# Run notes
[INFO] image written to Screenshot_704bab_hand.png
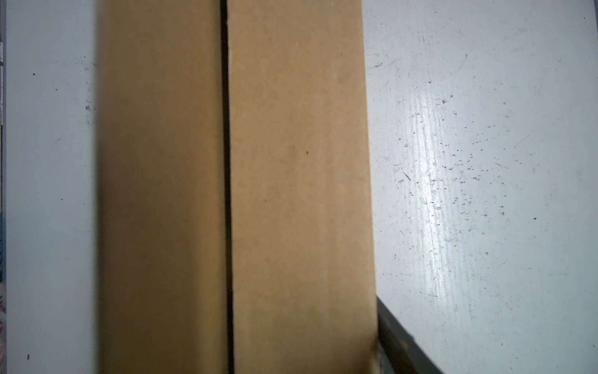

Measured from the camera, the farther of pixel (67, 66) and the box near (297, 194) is pixel (67, 66).
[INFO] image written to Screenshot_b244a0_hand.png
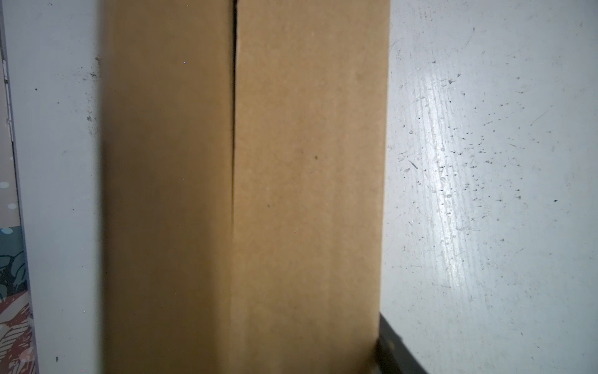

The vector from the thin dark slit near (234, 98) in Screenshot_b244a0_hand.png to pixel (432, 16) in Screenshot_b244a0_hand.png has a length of 0.258 m.
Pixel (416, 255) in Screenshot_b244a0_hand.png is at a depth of 0.220 m.
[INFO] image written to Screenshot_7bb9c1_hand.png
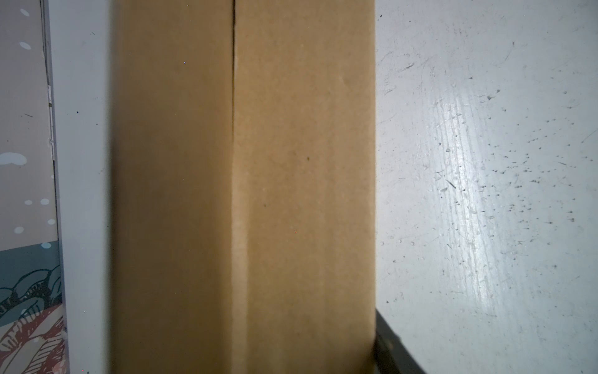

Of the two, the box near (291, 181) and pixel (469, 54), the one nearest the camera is the box near (291, 181).
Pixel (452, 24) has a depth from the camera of 0.215 m.
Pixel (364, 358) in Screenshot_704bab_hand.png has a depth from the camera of 0.073 m.
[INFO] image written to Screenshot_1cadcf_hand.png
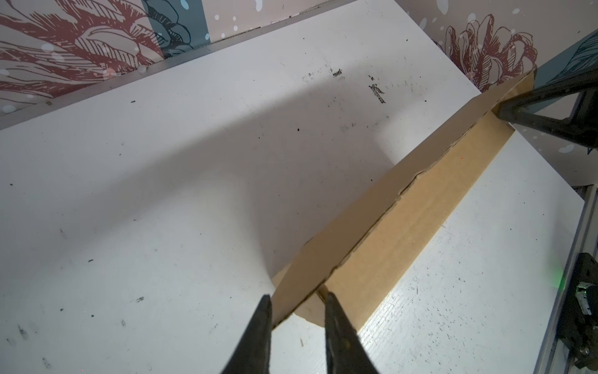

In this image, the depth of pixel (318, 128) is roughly 0.372 m.
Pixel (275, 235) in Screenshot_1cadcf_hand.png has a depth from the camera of 0.295 m.
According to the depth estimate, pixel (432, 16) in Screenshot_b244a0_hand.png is 0.217 m from the camera.
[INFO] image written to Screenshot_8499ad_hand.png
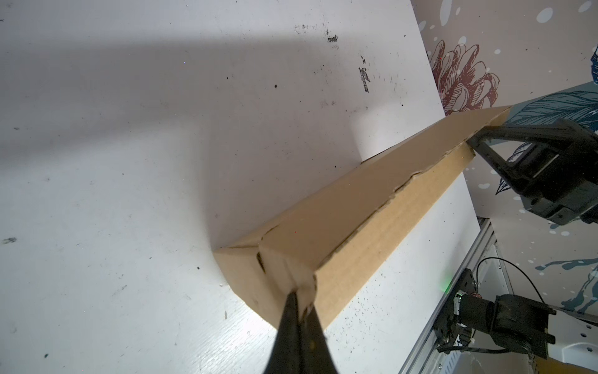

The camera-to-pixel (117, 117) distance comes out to 0.211 m.
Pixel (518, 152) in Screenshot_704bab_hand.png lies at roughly 0.223 m from the camera.
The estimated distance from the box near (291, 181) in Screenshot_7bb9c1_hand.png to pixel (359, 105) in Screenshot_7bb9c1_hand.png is 0.032 m.
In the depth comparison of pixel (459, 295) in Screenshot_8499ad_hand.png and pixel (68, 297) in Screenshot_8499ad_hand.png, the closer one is pixel (68, 297) in Screenshot_8499ad_hand.png.
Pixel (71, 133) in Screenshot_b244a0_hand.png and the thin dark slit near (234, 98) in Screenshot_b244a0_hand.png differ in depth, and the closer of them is the thin dark slit near (234, 98) in Screenshot_b244a0_hand.png.
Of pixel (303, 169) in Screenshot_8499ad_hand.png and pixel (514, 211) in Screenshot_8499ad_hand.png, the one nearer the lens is pixel (303, 169) in Screenshot_8499ad_hand.png.
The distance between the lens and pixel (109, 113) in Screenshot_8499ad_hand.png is 0.208 m.
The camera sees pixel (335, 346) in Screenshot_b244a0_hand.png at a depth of 0.067 m.
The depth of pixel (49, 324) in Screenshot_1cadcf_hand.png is 0.211 m.
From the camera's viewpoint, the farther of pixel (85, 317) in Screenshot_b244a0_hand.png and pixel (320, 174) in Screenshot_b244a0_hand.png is pixel (85, 317) in Screenshot_b244a0_hand.png.
